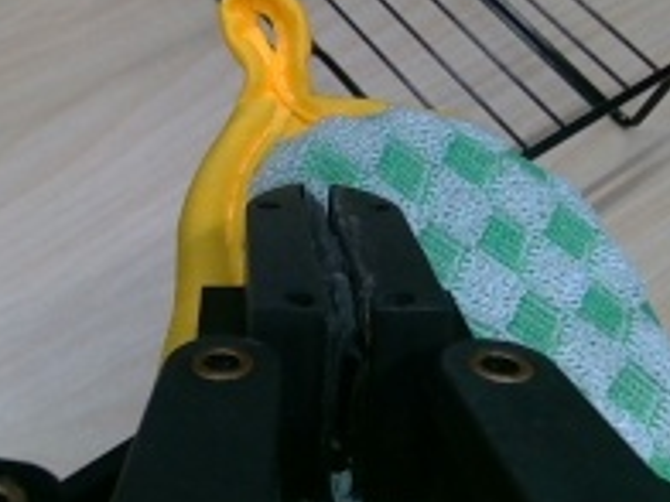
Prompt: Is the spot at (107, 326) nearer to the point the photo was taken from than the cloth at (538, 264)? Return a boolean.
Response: false

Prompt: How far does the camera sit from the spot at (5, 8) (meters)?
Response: 0.305 meters

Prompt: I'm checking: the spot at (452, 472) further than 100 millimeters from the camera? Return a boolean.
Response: false

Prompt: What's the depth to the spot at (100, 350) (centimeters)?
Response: 24.5 centimeters

